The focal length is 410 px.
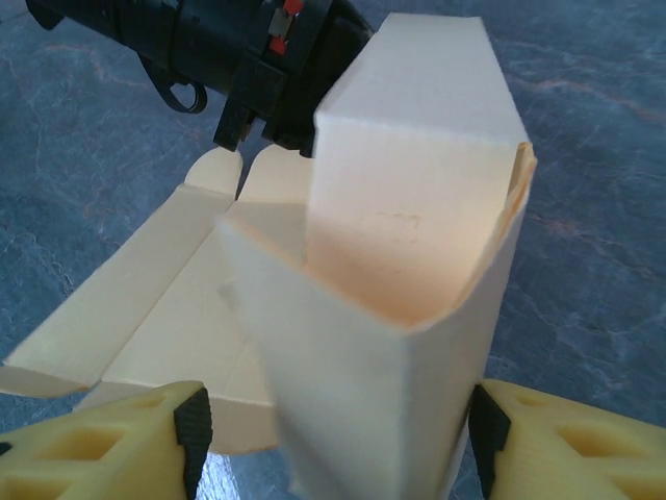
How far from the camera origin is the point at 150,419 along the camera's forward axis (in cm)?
7.1

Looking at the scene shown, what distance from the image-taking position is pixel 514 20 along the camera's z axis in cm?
31.2

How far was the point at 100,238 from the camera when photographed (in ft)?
0.965

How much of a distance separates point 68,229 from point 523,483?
1.107 feet

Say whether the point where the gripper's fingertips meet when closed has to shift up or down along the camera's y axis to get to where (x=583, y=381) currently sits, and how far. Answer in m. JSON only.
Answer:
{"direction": "down", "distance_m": 0.029}

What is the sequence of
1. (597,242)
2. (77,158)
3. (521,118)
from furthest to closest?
(77,158), (521,118), (597,242)

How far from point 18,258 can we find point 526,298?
34.9cm

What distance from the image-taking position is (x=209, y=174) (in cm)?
28.2

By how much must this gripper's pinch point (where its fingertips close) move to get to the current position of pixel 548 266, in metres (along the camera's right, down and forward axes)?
(0.115, -0.025, 0.126)

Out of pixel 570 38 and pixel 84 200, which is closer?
pixel 570 38

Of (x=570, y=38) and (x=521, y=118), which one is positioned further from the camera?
(x=570, y=38)

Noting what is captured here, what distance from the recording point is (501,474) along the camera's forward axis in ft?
0.253

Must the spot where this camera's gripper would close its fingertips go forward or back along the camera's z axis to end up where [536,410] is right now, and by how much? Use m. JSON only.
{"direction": "back", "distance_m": 0.020}

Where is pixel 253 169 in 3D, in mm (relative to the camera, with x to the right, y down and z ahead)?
(-55, -51, 268)

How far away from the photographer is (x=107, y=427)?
6.9cm

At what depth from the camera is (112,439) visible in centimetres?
7.0

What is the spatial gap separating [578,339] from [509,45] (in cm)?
22.1

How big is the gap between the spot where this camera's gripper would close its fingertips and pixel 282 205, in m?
0.182

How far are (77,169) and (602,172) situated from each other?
1.263 ft

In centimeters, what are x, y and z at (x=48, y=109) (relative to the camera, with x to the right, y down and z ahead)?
(-27.4, -13.0, 38.2)

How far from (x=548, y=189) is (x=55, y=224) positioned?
1.147ft

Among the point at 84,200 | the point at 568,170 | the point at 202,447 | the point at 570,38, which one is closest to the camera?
the point at 202,447

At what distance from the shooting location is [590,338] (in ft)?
0.654

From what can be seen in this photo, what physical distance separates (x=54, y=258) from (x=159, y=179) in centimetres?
9.4

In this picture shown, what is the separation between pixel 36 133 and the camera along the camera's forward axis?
0.368m

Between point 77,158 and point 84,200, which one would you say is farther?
point 77,158

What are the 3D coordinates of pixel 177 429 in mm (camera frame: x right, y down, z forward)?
(-30, 35, 77)
